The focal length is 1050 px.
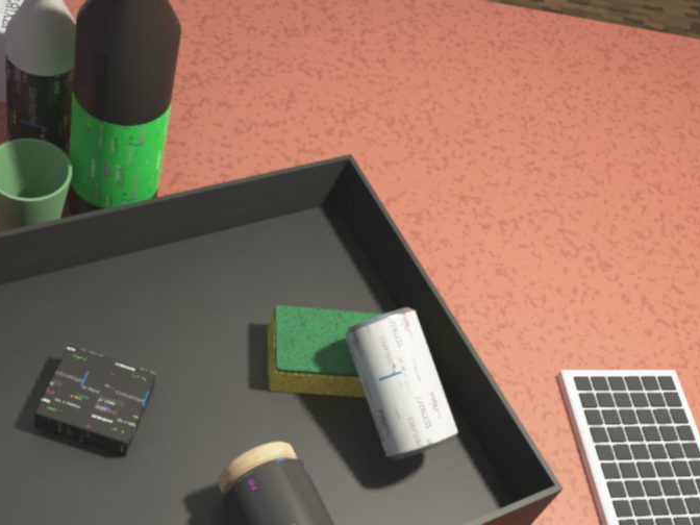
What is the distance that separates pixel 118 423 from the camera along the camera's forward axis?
0.889m

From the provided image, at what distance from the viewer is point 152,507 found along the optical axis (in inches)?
34.61

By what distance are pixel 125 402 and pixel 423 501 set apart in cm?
27.8

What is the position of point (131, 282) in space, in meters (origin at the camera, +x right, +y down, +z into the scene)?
(-0.210, 0.020, 1.011)

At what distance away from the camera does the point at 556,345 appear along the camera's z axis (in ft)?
3.591

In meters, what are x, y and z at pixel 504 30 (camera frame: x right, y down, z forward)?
(0.205, -0.308, 1.402)

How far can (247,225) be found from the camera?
3.573 feet

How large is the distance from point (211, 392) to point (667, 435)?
446 mm

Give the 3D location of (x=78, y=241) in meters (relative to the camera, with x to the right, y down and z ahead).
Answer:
(-0.253, -0.020, 0.978)

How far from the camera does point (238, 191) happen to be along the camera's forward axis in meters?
1.035

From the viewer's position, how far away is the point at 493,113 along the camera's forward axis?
50.97 inches

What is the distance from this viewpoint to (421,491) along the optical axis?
950 millimetres

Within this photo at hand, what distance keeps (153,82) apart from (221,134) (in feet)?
0.875

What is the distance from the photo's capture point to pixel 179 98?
1.182m

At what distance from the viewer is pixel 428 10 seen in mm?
1389
